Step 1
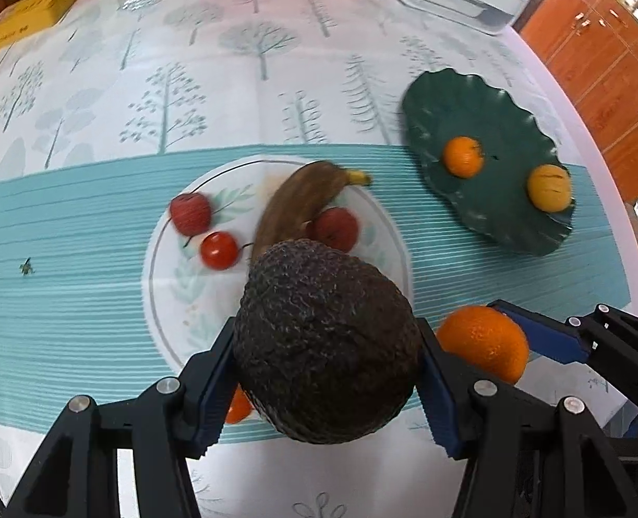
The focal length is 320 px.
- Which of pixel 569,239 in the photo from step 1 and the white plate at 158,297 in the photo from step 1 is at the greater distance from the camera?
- As for pixel 569,239 in the photo from step 1 and the white plate at 158,297 in the photo from step 1, the farther away is pixel 569,239 in the photo from step 1.
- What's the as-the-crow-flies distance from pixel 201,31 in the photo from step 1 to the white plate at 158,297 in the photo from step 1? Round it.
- The straight-line distance between pixel 201,31 in the photo from step 1 and the white plate at 158,297 in the photo from step 1 is 32 centimetres.
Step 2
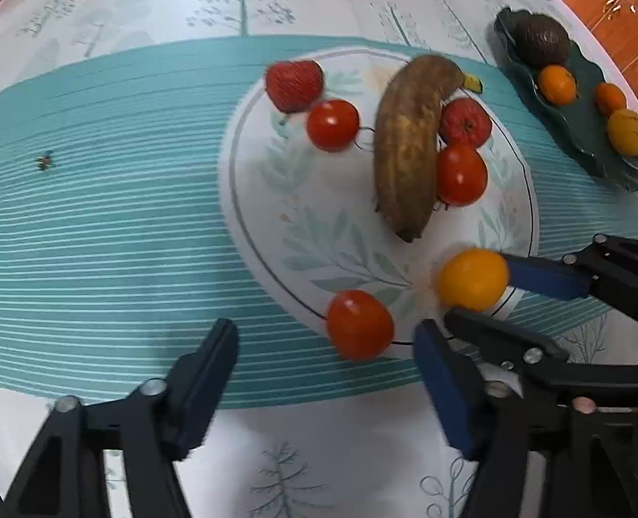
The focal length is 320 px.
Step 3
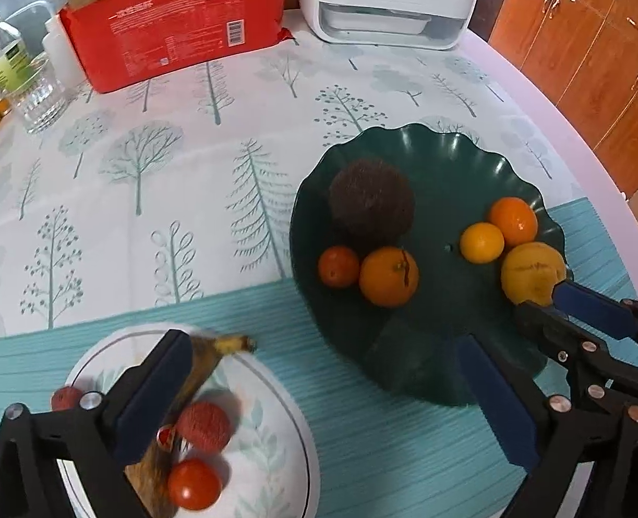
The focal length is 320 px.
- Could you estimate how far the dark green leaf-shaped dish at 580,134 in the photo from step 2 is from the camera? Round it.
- Looking through the camera, the dark green leaf-shaped dish at 580,134 in the photo from step 2 is about 21 centimetres away.
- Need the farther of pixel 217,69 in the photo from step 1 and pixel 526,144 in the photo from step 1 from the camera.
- Of pixel 217,69 in the photo from step 1 and pixel 526,144 in the photo from step 1, the more remote from the camera is pixel 526,144 in the photo from step 1.
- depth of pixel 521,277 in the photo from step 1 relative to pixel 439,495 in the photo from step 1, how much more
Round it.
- Compared with pixel 439,495 in the photo from step 1, pixel 521,277 in the photo from step 1 is farther from the lens by 8 centimetres.
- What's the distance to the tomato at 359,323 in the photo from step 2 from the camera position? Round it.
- As far as I can tell, the tomato at 359,323 in the photo from step 2 is 12 centimetres from the camera.
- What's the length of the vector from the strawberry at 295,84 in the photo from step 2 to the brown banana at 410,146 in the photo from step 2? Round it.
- Taking depth into account, the strawberry at 295,84 in the photo from step 2 and the brown banana at 410,146 in the photo from step 2 are 7 centimetres apart.
